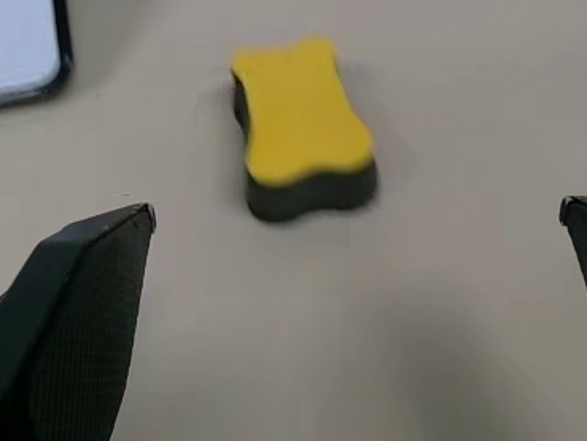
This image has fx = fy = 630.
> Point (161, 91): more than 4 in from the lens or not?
yep
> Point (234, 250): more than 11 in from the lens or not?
nope
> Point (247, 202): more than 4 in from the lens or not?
yep
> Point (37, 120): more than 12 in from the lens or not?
nope
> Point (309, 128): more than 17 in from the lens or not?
nope
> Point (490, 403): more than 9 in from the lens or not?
nope
